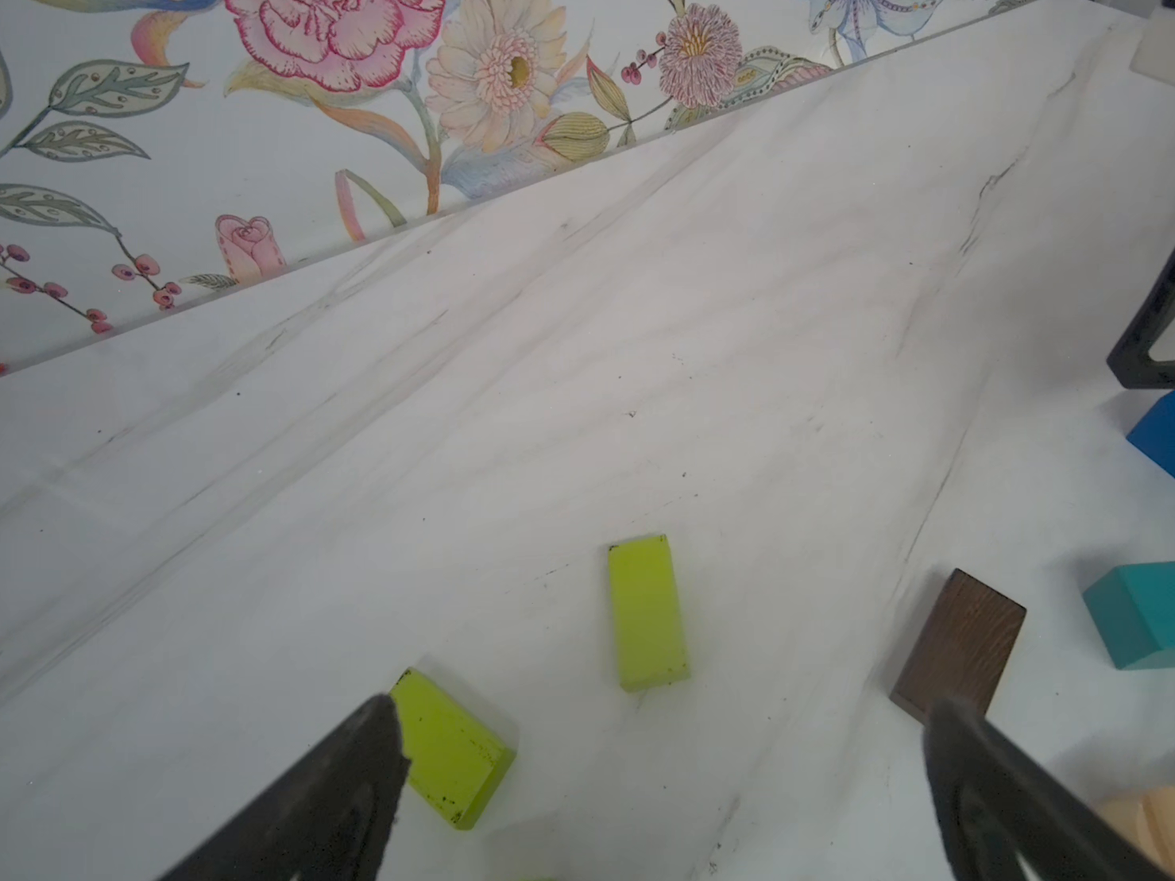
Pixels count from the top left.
Suppose the yellow-green block seen at (647, 612) is pushed on its left side, camera view. Does it slide toward the teal block seen at (1156, 608)?
Answer:
Yes.
Within the frame, could more equal-width items be lined up side by side to the right of the teal block seen at (1156, 608) than to its left?
Answer:
No.
